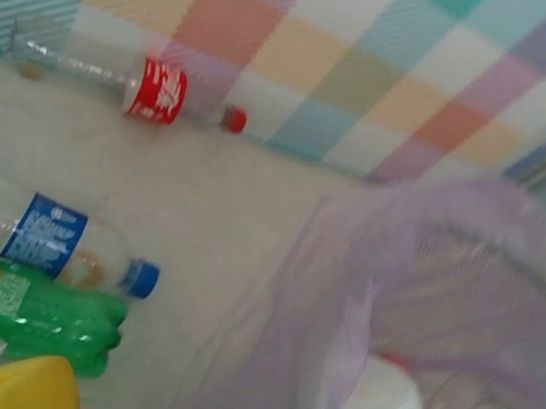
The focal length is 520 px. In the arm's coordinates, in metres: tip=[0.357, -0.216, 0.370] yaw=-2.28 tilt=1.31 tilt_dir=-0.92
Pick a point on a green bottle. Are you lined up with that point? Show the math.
Green bottle: pixel (20, 315)
Spot straight below the gripper: below the picture
Error right in the picture: about -0.031 m
Error up in the picture: about 0.136 m
Picture right, in the arm's axes = (cos(yaw), sin(yaw)) = (cos(-2.28), sin(-2.28)) = (-0.651, -0.759)
Picture up, in the arm's axes = (-sin(yaw), cos(yaw)) = (0.759, -0.651)
Move = error right * picture right + error up * picture up = -0.031 * (-0.651, -0.759) + 0.136 * (0.759, -0.651) = (0.123, -0.065) m
Target = tip + move = (0.357, -0.216) + (0.123, -0.065) = (0.480, -0.281) m
Length of the move = sqrt(0.123^2 + (-0.065)^2) = 0.139 m
Lined up (within 0.02 m)? 0.139 >= 0.02, so no
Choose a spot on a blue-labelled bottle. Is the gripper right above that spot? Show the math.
Blue-labelled bottle: pixel (45, 234)
Spot straight below the gripper: below the picture
Error right in the picture: about -0.039 m
Error up in the picture: about 0.199 m
Picture right, in the arm's axes = (cos(yaw), sin(yaw)) = (cos(-2.28), sin(-2.28)) = (-0.651, -0.759)
Picture up, in the arm's axes = (-sin(yaw), cos(yaw)) = (0.759, -0.651)
Move = error right * picture right + error up * picture up = -0.039 * (-0.651, -0.759) + 0.199 * (0.759, -0.651) = (0.176, -0.100) m
Target = tip + move = (0.357, -0.216) + (0.176, -0.100) = (0.533, -0.316) m
Length of the move = sqrt(0.176^2 + (-0.100)^2) = 0.202 m
Lined up (within 0.02 m)? 0.202 >= 0.02, so no
